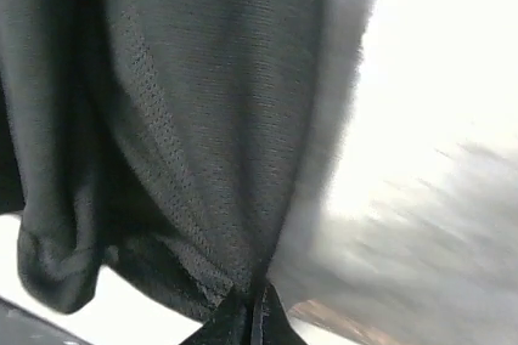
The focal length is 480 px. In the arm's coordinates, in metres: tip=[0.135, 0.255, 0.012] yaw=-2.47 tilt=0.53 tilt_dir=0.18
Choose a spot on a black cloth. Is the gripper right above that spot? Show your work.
Black cloth: pixel (117, 92)
Going straight down, the gripper lands at: (256, 293)
Offset right in the picture ≈ -0.042 m
Offset up in the picture ≈ 0.058 m
Picture right, in the arm's axes = (cos(yaw), sin(yaw)) = (cos(-2.47), sin(-2.47)) = (-0.783, -0.622)
Picture up, in the arm's axes = (-sin(yaw), cos(yaw)) = (0.622, -0.783)
Move = offset right × picture right + offset up × picture up = -0.042 × (-0.783, -0.622) + 0.058 × (0.622, -0.783) = (0.069, -0.019) m
New position = tip + move = (0.135, 0.255) + (0.069, -0.019) = (0.204, 0.236) m
Length of the move = √(0.069² + (-0.019)²) = 0.072 m
Lined up (within 0.02 m)? 0.072 ≥ 0.02, so no
